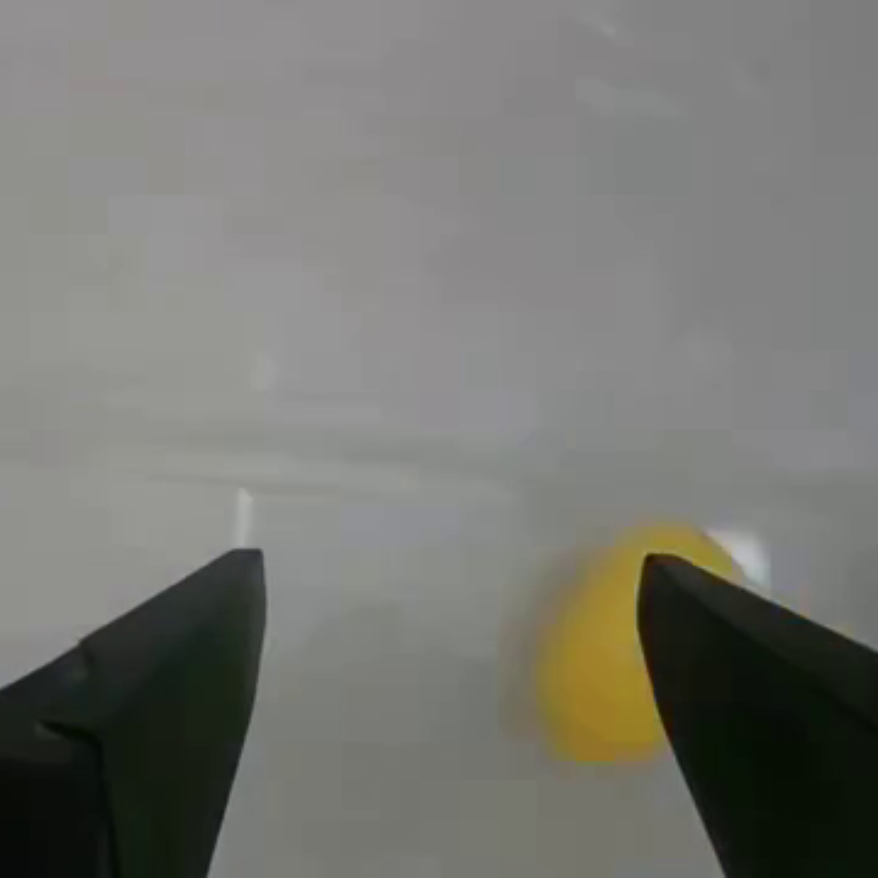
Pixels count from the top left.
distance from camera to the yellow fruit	211 mm.
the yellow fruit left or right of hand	Right.
